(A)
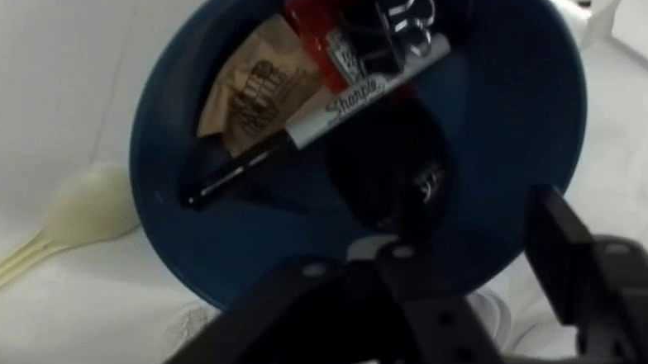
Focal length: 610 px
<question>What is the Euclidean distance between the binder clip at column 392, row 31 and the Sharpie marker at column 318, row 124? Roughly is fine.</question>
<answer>Roughly 5 cm</answer>
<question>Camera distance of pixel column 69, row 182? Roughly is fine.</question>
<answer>Roughly 29 cm</answer>
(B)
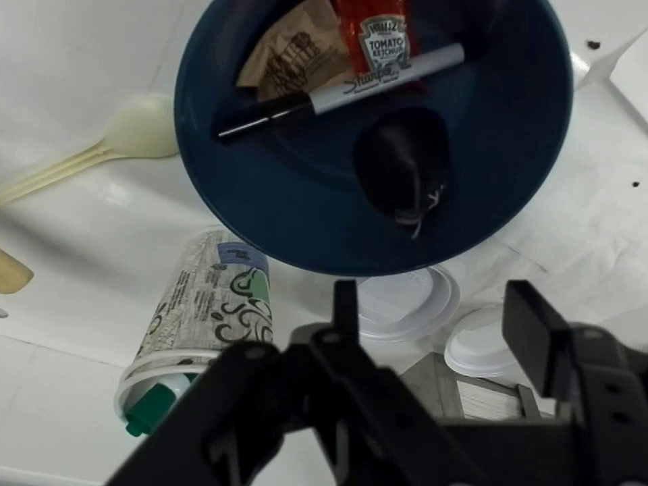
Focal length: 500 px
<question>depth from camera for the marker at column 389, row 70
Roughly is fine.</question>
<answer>Roughly 25 cm</answer>
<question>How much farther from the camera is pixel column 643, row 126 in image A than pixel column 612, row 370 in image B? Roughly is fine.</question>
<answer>22 cm</answer>
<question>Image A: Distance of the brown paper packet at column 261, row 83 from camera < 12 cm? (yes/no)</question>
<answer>No</answer>
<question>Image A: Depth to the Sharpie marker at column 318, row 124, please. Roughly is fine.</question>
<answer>Roughly 25 cm</answer>
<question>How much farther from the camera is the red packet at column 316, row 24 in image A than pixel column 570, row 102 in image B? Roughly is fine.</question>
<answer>5 cm</answer>
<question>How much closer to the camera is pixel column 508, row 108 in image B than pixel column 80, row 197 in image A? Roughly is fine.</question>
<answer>5 cm</answer>
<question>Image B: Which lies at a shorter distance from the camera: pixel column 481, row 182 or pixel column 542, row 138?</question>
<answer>Pixel column 542, row 138</answer>
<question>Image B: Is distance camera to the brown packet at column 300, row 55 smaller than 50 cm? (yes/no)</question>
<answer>Yes</answer>
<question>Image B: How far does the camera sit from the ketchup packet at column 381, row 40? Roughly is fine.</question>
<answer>Roughly 24 cm</answer>
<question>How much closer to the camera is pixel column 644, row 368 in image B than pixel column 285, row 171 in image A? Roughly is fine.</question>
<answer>18 cm</answer>
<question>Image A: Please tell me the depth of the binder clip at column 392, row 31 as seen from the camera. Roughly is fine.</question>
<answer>Roughly 25 cm</answer>
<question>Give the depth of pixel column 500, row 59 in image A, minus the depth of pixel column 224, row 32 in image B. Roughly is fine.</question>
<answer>4 cm</answer>
